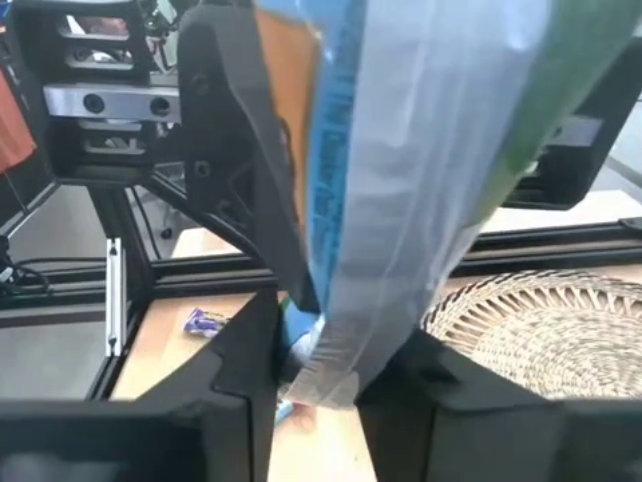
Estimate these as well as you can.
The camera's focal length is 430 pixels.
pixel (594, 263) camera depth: 23.5 inches
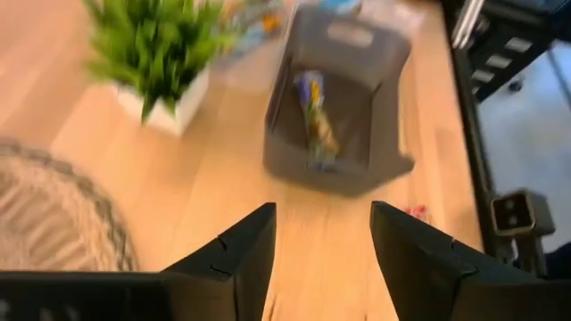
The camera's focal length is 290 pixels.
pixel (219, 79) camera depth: 14.1 inches
